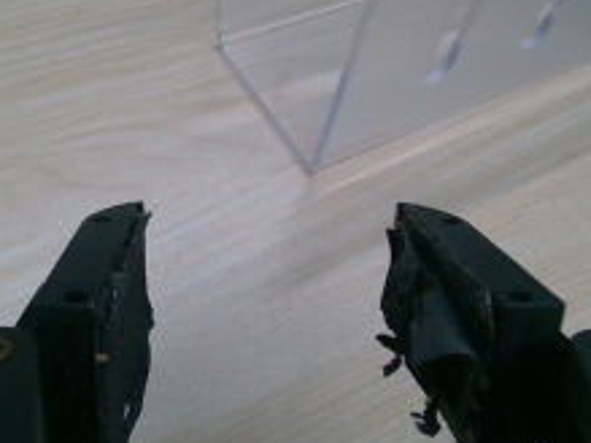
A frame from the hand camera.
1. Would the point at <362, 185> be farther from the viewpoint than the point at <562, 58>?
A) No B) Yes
A
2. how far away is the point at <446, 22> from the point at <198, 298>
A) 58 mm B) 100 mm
B
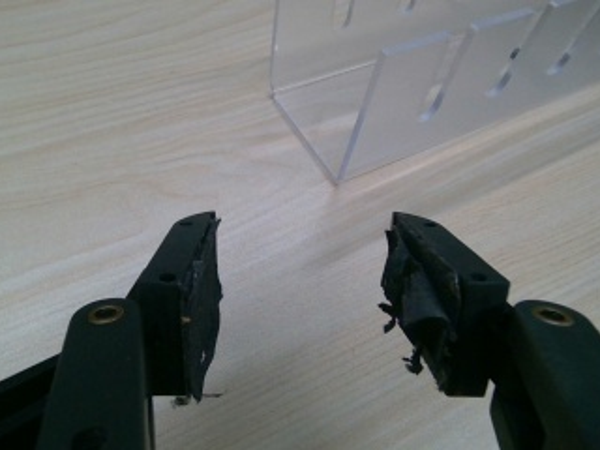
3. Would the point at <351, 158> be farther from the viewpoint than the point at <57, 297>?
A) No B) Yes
B
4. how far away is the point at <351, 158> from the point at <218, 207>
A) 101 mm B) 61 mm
B
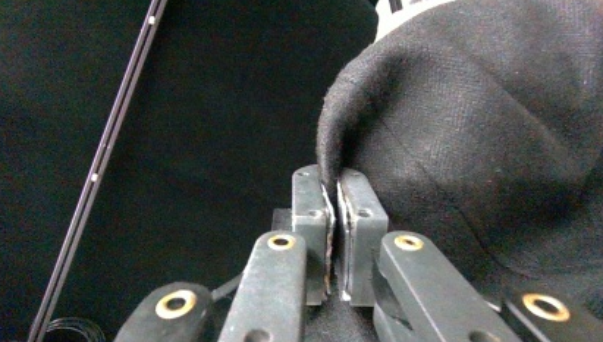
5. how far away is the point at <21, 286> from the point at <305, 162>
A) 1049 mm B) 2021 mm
A
